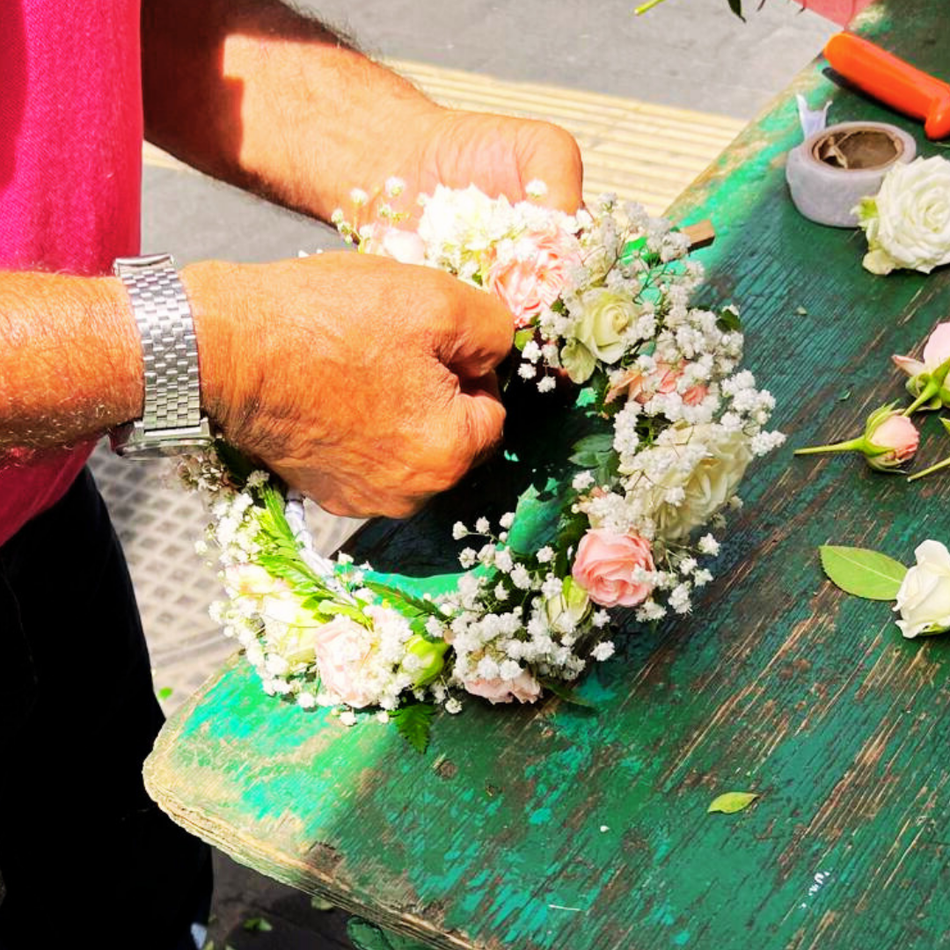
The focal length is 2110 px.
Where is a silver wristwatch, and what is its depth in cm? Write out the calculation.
Pixel: (164, 362)
Edge pixels: (156, 253), (169, 453)
Size in the image = √((169 − 156)² + (453 − 253)²) = 200 px
True size ≈ 7.3 cm
Distance from the camera = focal length × true size ÷ size in the image = 2110 × 7.3 ÷ 200 = 77.0 cm
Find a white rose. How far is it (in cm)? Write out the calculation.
Pixel: (695, 478)
Edge pixels: (654, 522), (740, 429)
Size in the image = √((740 − 654)² + (522 − 429)²) = 127 px
True size ≈ 4.7 cm
Distance from the camera = focal length × true size ÷ size in the image = 2110 × 4.7 ÷ 127 = 78.1 cm
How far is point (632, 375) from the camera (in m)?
0.818
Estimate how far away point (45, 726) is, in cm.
101.9
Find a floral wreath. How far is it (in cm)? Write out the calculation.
Pixel: (604, 507)
Edge pixels: (300, 705), (699, 269)
Size in the image = √((699 − 300)² + (705 − 269)²) = 591 px
True size ≈ 22.6 cm
Distance from the camera = focal length × true size ÷ size in the image = 2110 × 22.6 ÷ 591 = 80.7 cm
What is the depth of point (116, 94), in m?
0.861
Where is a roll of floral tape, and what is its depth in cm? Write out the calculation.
Pixel: (844, 168)
Edge pixels: (794, 201), (902, 129)
Size in the image = √((902 − 794)² + (201 − 129)²) = 130 px
True size ≈ 6.0 cm
Distance from the camera = focal length × true size ÷ size in the image = 2110 × 6.0 ÷ 130 = 97.4 cm
